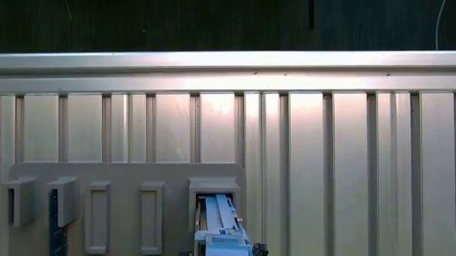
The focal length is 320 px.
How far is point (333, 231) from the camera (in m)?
0.284
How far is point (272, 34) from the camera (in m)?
1.086
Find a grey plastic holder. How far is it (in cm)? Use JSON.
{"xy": [21, 188], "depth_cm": 25.7}
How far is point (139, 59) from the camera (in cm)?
28.3
